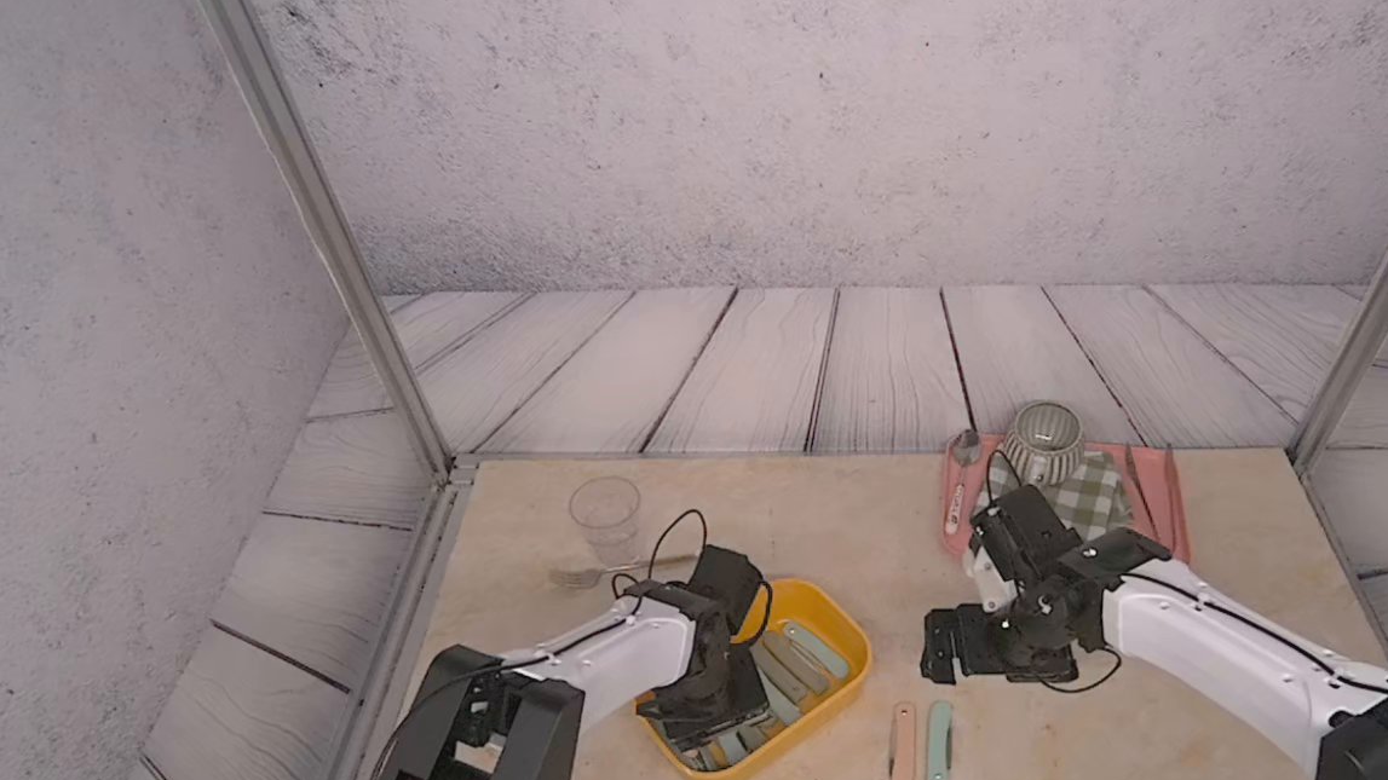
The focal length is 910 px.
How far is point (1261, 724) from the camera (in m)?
0.544
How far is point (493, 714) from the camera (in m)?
0.553
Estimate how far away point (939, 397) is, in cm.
120.5
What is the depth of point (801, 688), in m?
0.997
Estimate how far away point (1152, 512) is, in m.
1.150
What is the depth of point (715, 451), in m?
1.271
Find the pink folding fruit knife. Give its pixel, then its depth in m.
(902, 755), 0.951 m
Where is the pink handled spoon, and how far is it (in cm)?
(966, 444), 123.1 cm
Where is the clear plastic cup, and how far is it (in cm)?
(610, 507), 112.5 cm
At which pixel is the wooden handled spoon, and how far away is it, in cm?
(586, 578), 110.2 cm
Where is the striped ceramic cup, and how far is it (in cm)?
(1044, 439), 122.1 cm
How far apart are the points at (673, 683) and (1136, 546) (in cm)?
35.8
